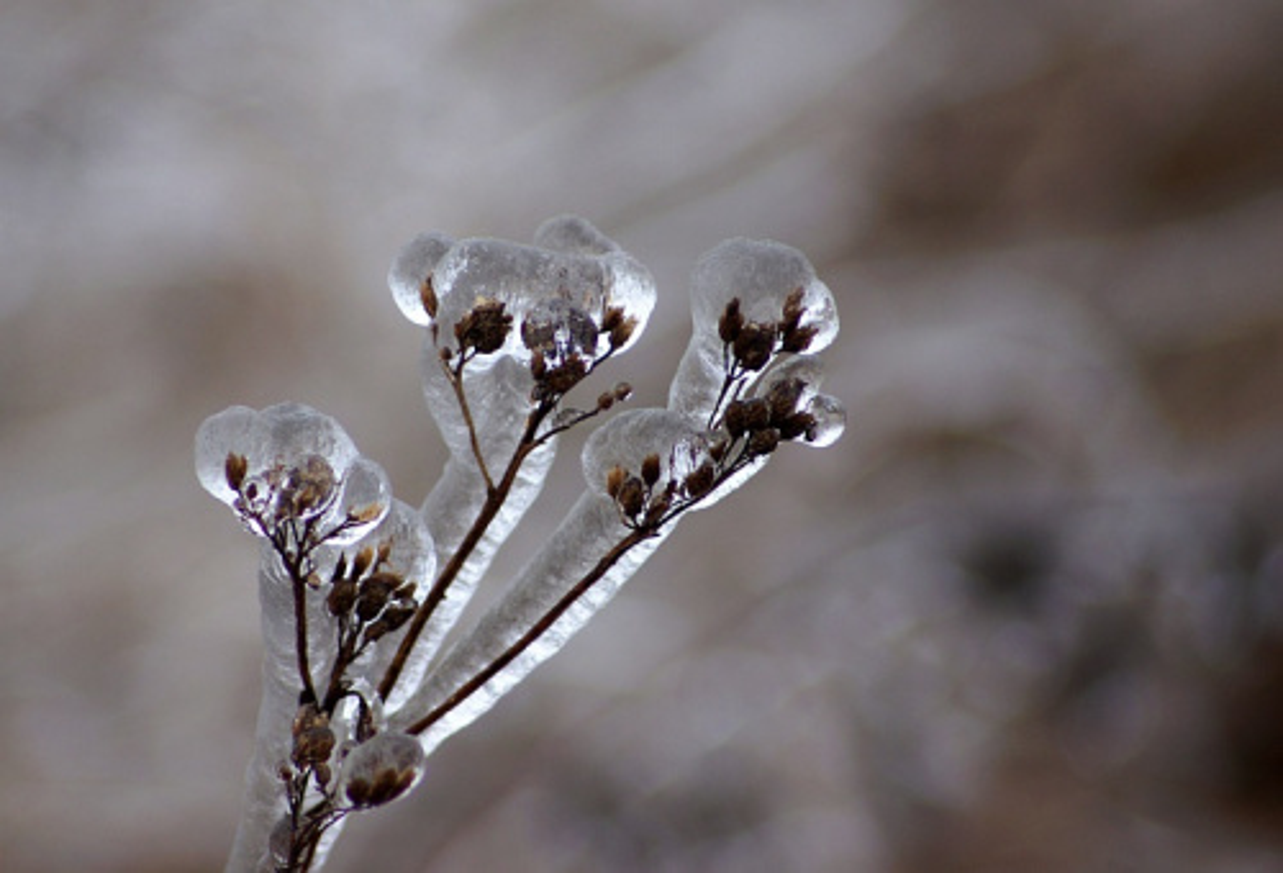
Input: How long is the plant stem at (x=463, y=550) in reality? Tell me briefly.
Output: Around 3.2 cm long.
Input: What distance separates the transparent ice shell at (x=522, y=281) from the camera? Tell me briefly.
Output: Looks like 20.4 cm.
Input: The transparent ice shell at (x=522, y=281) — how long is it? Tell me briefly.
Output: Around 2.5 cm, longest side.
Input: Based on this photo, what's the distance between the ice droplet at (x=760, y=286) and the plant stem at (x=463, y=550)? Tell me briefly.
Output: It's about 3.8 cm.
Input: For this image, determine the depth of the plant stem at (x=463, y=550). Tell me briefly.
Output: Roughly 21.0 cm.
